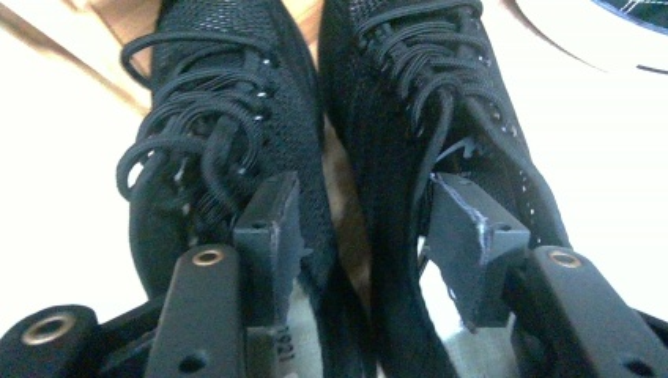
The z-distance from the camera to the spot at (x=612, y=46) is 204 mm.
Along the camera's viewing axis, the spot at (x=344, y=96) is 180 mm out.
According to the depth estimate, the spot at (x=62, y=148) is 249 mm from the camera.
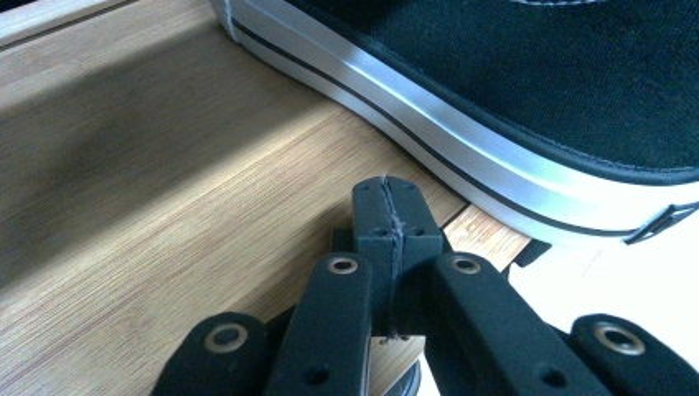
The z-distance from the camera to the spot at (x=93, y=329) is 97 mm.
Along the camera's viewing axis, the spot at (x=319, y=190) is 121 mm out.
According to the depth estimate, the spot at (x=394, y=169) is 127 mm from the camera.
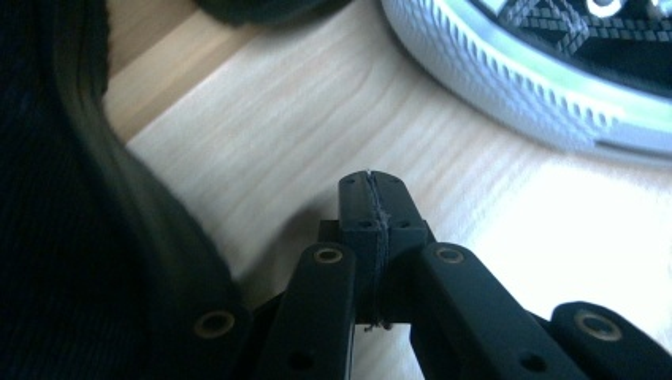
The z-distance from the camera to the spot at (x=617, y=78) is 103 mm.
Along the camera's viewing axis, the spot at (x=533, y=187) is 127 mm out.
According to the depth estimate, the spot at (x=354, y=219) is 82 mm from the camera.
